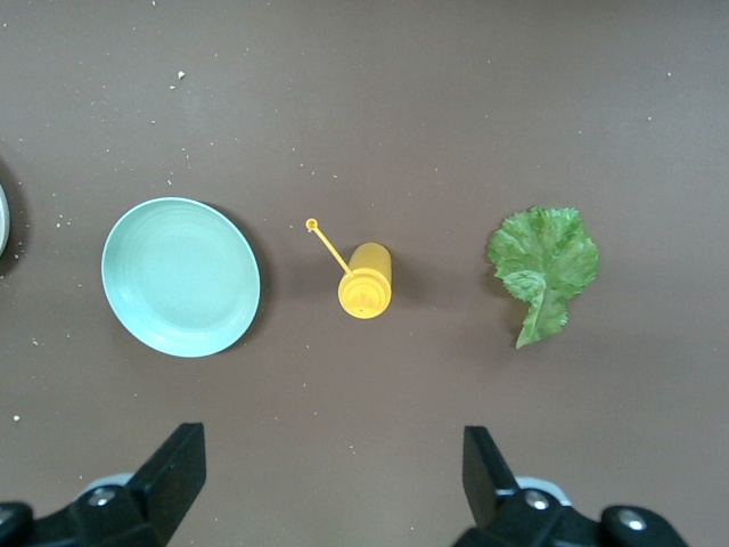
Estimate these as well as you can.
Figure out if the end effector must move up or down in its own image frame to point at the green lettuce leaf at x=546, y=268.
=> up
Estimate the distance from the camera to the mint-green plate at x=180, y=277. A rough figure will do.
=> 0.55 m
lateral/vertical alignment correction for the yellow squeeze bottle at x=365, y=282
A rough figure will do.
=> right 0.01 m / up 0.03 m
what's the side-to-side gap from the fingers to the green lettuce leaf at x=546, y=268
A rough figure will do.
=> right 0.22 m
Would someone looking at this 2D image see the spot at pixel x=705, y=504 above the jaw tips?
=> no
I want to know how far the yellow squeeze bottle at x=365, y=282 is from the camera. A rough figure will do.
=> 0.39 m
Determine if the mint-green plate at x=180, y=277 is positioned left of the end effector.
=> yes
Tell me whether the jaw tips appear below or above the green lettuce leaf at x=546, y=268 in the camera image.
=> below
